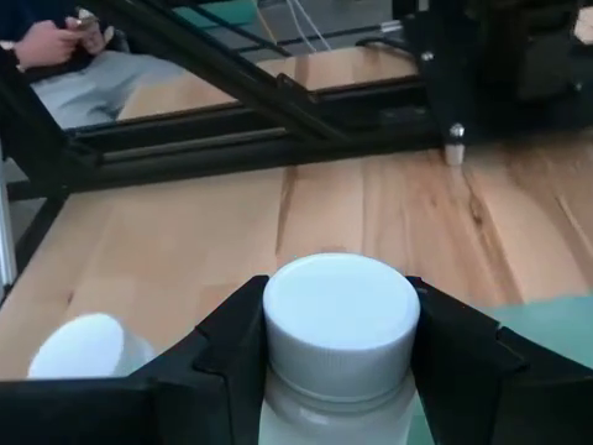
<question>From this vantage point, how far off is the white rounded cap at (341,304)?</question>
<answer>3.4in.</answer>
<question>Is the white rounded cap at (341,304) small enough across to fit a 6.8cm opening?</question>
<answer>Yep.</answer>
